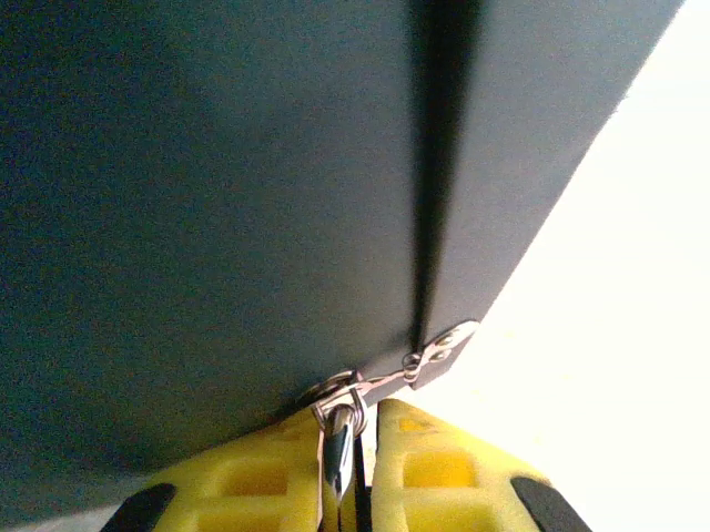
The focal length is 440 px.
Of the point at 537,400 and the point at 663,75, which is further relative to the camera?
the point at 663,75

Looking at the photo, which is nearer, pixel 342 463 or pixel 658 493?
pixel 342 463

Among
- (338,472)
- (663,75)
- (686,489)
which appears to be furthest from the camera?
(663,75)

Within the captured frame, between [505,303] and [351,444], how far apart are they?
1.995 ft

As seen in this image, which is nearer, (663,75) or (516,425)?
(516,425)

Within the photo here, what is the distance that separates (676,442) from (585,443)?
11.1 cm

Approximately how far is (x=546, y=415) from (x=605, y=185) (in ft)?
1.201

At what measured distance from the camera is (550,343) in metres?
0.614

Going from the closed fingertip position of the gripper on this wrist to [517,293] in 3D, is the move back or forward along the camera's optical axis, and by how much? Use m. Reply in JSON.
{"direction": "forward", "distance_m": 0.548}

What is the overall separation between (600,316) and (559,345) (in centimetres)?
7.4

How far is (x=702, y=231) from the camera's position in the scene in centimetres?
63.6

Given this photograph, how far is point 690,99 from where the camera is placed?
2.295ft

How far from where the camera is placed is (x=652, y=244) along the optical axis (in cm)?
64.0

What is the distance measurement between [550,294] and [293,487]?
649mm

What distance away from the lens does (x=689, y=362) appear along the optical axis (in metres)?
0.582

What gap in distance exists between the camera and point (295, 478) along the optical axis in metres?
0.065

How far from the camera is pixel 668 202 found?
2.153 ft

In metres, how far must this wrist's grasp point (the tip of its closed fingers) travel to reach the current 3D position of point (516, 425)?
0.567

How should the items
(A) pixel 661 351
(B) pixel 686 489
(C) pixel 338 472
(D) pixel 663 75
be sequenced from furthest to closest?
1. (D) pixel 663 75
2. (A) pixel 661 351
3. (B) pixel 686 489
4. (C) pixel 338 472

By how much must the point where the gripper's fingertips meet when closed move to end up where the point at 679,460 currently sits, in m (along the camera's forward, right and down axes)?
(0.454, 0.417, 0.211)

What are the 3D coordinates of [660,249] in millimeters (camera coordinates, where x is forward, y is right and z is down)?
(636, 458, -25)

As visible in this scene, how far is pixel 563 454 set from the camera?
56.5cm

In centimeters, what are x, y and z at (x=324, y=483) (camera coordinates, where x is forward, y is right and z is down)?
(6.3, -0.4, 3.2)

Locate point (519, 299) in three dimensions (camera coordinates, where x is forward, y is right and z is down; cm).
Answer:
(63.8, 25.0, 4.8)

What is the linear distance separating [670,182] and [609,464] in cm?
43.2

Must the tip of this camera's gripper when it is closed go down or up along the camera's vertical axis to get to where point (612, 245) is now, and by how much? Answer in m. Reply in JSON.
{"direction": "up", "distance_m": 0.067}

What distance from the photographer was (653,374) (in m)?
0.584
